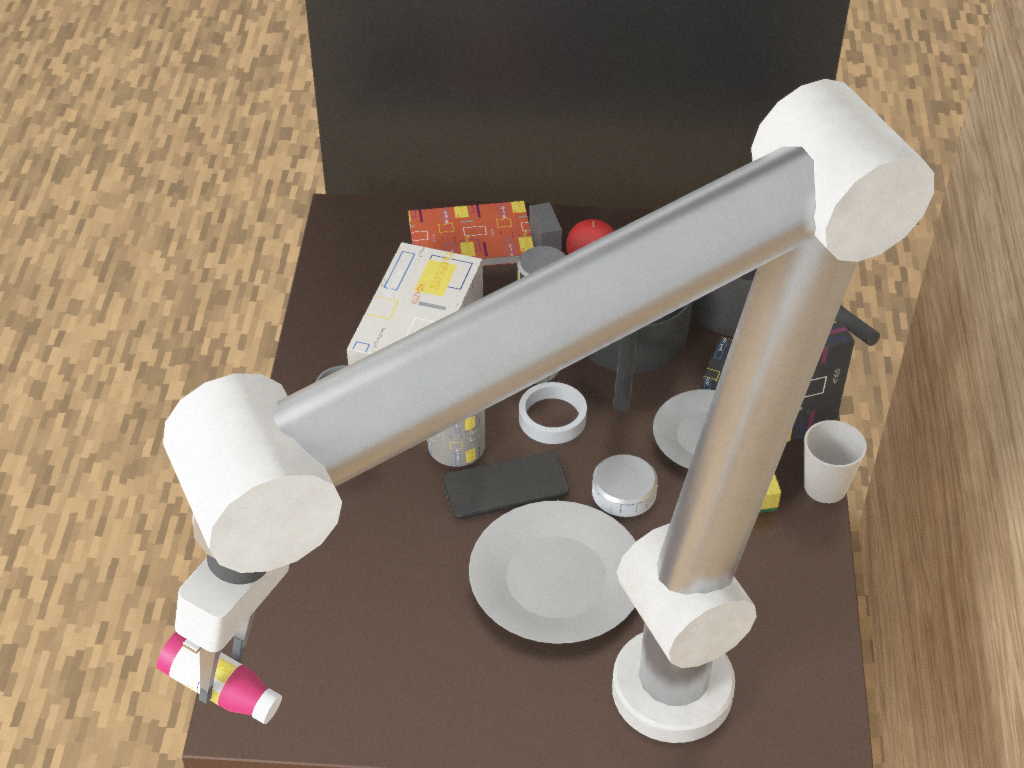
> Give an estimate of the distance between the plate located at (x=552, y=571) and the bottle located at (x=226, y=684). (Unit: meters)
around 0.65 metres
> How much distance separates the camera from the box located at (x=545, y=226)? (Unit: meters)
around 2.42 metres
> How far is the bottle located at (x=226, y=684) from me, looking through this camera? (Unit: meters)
around 1.48 metres
